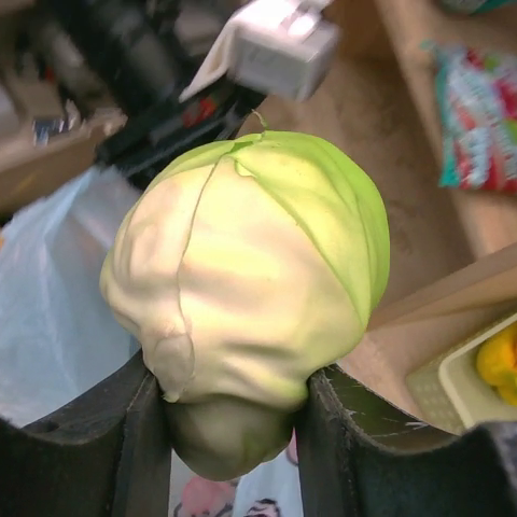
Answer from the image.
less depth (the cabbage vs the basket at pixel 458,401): The cabbage
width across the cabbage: 2.3 inches
